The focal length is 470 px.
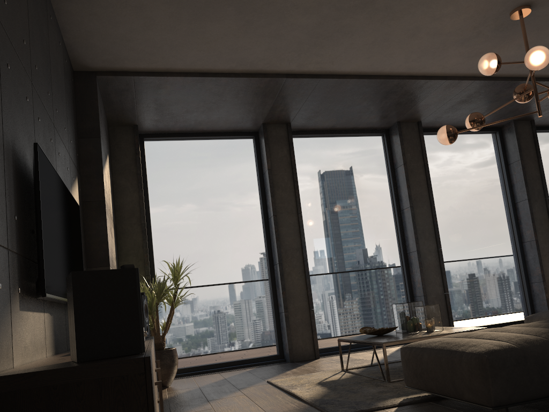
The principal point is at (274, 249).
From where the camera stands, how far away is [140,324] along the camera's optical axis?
1804 millimetres

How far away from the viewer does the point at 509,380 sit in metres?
2.27

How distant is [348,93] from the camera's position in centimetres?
544

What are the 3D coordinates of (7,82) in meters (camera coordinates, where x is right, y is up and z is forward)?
(-1.19, 0.74, 2.11)

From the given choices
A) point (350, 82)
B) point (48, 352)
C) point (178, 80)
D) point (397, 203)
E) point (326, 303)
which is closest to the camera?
point (48, 352)

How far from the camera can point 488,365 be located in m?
2.29

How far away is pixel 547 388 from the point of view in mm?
2321

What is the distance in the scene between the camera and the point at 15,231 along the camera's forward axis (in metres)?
2.03

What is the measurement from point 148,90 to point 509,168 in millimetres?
5366

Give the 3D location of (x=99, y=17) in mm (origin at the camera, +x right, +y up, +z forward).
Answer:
(-1361, 1809, 3693)

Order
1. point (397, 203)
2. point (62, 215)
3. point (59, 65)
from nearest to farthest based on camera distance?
point (62, 215) → point (59, 65) → point (397, 203)

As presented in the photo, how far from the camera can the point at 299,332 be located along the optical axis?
5782 millimetres

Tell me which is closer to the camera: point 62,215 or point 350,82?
point 62,215

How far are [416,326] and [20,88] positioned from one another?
341 cm

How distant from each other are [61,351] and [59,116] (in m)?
1.70

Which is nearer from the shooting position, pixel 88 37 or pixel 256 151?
pixel 88 37

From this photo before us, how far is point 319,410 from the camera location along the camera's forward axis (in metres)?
2.96

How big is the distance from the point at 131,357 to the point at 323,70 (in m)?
4.11

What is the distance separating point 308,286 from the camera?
586cm

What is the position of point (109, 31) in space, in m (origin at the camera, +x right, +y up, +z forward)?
(-1.36, 1.79, 3.88)

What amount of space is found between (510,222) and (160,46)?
5.57 meters

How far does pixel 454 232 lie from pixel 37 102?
5.74 m

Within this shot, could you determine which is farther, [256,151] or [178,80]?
[256,151]
